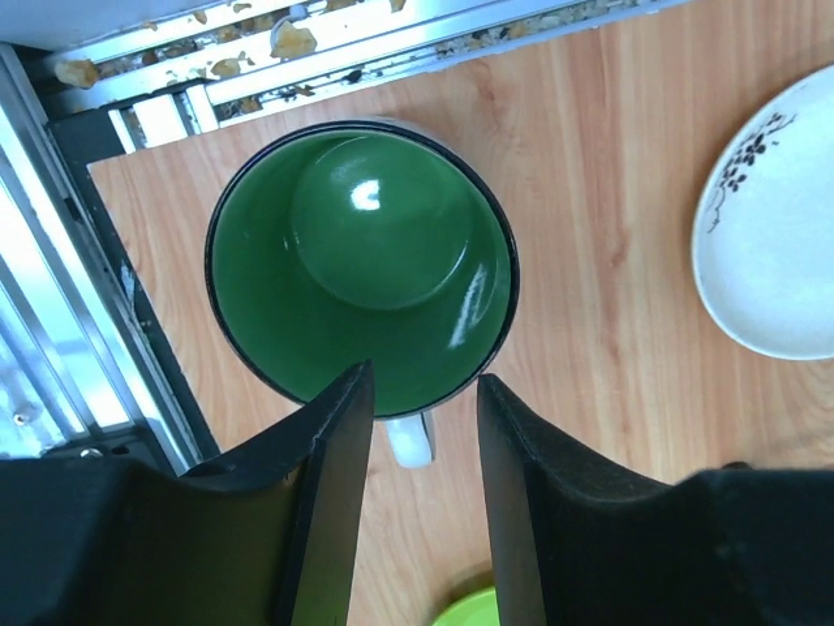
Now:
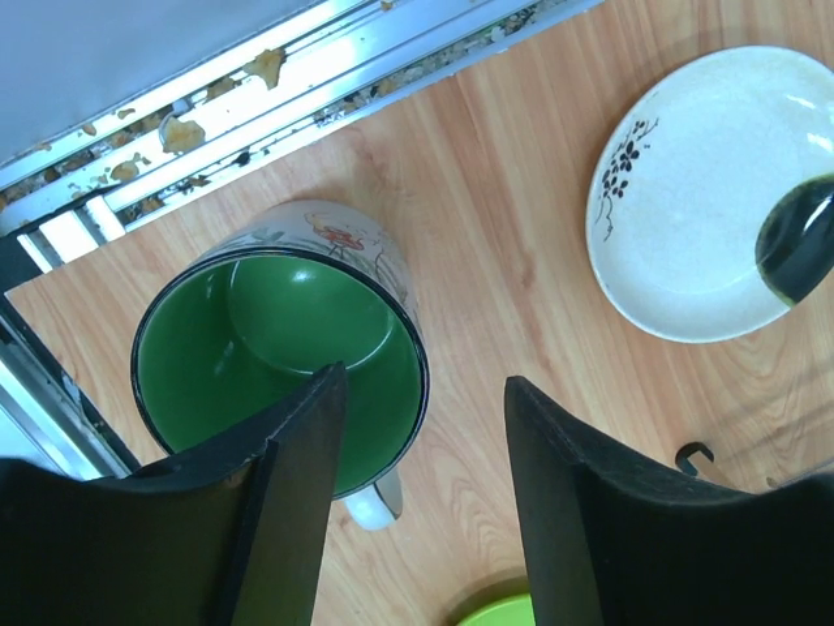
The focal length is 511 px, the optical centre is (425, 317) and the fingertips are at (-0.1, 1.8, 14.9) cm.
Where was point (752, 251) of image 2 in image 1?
out of view
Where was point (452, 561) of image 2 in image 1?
[469, 534]
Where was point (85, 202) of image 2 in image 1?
[184, 89]
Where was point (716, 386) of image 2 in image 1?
[777, 408]
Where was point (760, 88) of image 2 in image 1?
out of view
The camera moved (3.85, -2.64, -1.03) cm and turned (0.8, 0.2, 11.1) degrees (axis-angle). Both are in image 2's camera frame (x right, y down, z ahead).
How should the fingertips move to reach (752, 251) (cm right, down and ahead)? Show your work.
In image 1: out of view, so can't triangulate
Depth by eye: about 28.7 cm
Right of the camera: about 18.7 cm
Down from the camera: about -3.8 cm
From the fingertips = (right, down, depth) - fingertips = (18.7, -3.8, 28.7) - (-0.1, 1.8, 14.9) = (18.8, -5.6, 13.8) cm
Between the fingers? no
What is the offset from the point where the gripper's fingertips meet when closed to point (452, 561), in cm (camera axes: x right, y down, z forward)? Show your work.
In image 1: (469, 534)
Lens distortion: small
Corrected for the turn = (469, 534) rotated by (-0.8, -0.2, -11.1) degrees = (509, 530)
Shift in x = 509 - 452 = 57 px
Pixels from centre = 509 - 425 = 84 px
Depth = (focal length * move right - pixels from centre * move ahead) / shift = (511 * 3.85 - 84 * (-1.03)) / 57 = (1967.35 - (-86.52)) / 57 = 2053.87 / 57 = 36.0 cm
Right of the camera: about 2.0 cm
Down from the camera: about 17.4 cm
From the fingertips = (right, down, depth) - fingertips = (2.0, 17.4, 36.0) - (-0.1, 1.8, 14.9) = (2.1, 15.6, 21.1) cm
Between the fingers? no
